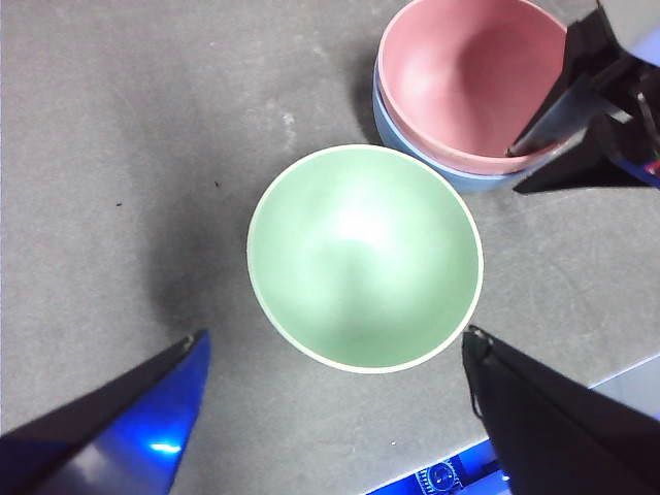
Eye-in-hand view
(1) What's the straight distance from the blue bowl near [486, 184] over to the surface at [340, 336]? [m] Just the number.
Solution: 0.150
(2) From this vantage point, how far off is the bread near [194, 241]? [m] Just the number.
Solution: No bread visible.
(3) Now find how far the surface at [89, 52] is from the surface at [568, 183]. [m] Just the number.
Solution: 0.393
